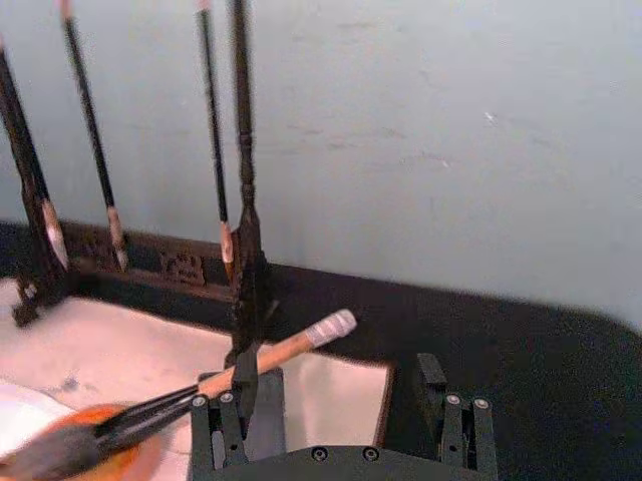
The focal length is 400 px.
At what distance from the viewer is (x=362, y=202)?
0.474 metres

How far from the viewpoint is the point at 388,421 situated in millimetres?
314

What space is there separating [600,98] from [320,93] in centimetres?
26.8

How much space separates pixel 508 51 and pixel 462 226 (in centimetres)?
18.2

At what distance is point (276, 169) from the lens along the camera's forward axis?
488mm

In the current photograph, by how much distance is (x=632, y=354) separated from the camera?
373mm

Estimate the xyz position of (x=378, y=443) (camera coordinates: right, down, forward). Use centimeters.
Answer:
(4.5, 15.1, 29.2)

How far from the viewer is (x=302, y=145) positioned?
0.465 m

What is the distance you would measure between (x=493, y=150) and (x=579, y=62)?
0.334 ft

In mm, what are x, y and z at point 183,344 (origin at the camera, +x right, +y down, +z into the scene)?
(-135, 103, 392)

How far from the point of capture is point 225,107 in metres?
0.472

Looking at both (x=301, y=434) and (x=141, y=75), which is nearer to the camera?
(x=301, y=434)

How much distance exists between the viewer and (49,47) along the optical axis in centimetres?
50.9

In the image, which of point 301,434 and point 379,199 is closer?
point 301,434

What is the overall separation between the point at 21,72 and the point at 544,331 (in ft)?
2.410

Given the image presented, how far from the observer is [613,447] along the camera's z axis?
291mm

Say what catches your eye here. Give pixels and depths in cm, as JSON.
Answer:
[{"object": "brush", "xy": [285, 350], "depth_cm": 27.0}]
